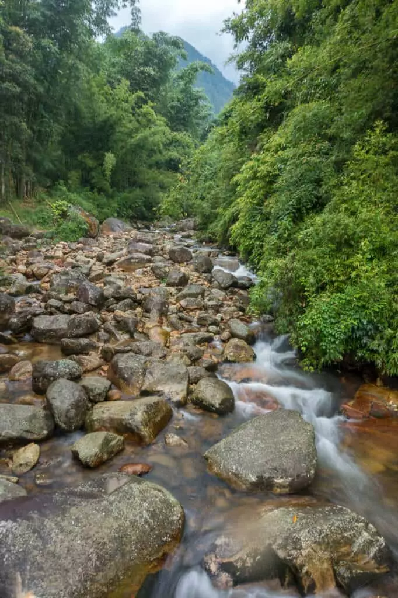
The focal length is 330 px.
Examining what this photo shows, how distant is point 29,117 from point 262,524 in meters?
17.1

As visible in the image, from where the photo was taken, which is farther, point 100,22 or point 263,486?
point 100,22

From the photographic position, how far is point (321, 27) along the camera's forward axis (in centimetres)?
901

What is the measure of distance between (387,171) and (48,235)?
12.2 metres

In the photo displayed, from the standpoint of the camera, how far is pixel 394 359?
13.4 feet

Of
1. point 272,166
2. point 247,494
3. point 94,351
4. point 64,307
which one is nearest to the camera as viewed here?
point 247,494

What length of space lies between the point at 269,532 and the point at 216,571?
1.61 ft

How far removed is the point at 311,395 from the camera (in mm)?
4977

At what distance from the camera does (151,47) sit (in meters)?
23.9

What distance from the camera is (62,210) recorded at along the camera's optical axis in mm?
15023

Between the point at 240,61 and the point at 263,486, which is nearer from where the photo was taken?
the point at 263,486

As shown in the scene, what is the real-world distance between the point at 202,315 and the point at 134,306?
1585 mm

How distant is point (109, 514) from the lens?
2545mm

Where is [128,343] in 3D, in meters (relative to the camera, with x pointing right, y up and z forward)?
(-1.28, -0.81, 6.02)

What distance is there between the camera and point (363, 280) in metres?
4.44

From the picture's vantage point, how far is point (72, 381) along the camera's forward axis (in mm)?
4363

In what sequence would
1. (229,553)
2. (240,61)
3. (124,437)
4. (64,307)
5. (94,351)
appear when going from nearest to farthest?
(229,553) → (124,437) → (94,351) → (64,307) → (240,61)

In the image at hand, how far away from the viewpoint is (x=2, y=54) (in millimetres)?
11398

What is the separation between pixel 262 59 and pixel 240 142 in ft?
10.1

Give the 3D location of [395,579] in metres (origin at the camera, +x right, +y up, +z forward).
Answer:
(1.49, -2.12, 2.51)

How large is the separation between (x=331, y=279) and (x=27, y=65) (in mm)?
14015

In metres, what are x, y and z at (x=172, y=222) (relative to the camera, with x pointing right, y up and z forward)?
(-1.73, 5.00, 21.59)

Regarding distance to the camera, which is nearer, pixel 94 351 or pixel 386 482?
pixel 386 482
